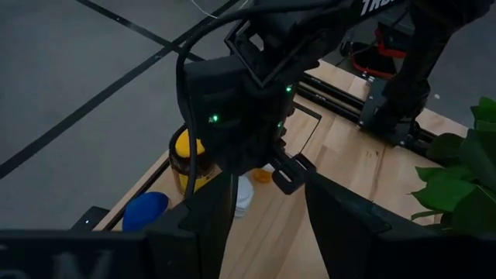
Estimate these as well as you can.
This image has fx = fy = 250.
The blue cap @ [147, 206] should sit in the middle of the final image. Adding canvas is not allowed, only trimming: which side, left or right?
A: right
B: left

A

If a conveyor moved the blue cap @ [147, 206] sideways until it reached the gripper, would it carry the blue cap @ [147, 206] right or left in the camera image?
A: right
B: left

A

